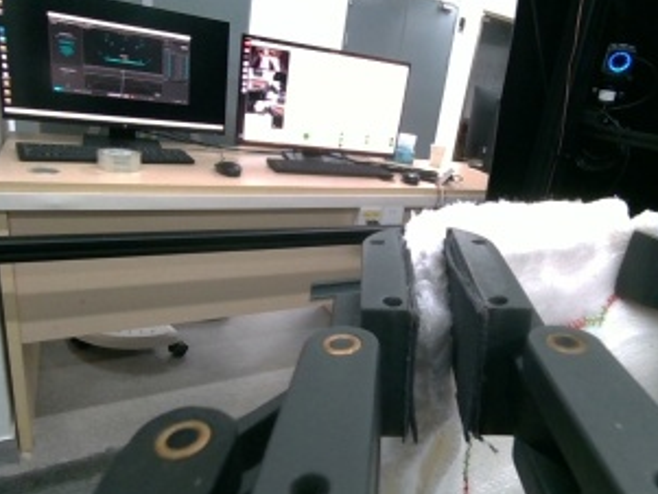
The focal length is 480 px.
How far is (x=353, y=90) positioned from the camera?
170.8cm

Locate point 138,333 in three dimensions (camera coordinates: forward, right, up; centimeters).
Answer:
(174.6, -66.5, -30.5)

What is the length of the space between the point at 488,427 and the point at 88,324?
1.413 m

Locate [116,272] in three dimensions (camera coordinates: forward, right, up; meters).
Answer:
(1.303, -0.552, -0.066)

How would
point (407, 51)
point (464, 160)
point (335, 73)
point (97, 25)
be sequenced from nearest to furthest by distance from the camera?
point (97, 25) → point (335, 73) → point (464, 160) → point (407, 51)

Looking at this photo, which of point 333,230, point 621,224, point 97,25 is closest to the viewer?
point 621,224

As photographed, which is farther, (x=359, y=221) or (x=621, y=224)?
(x=359, y=221)

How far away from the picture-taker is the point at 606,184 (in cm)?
134.9

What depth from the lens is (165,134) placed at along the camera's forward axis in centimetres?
170.2

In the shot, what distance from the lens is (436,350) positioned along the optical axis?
0.312ft

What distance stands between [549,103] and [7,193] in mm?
1373

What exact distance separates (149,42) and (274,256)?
742mm

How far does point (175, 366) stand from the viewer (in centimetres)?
176.4

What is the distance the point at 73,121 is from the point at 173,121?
279mm

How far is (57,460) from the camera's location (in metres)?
1.341

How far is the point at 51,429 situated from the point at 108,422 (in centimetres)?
14.3

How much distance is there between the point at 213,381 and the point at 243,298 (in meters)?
0.400

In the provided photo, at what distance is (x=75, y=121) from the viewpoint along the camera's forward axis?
147.7 cm

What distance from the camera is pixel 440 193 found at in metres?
1.637

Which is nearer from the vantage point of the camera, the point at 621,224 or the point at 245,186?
the point at 621,224

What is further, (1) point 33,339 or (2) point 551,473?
(1) point 33,339

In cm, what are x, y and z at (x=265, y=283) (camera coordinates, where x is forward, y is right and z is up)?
(150.7, -19.2, -11.2)

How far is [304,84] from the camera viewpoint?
1.644m
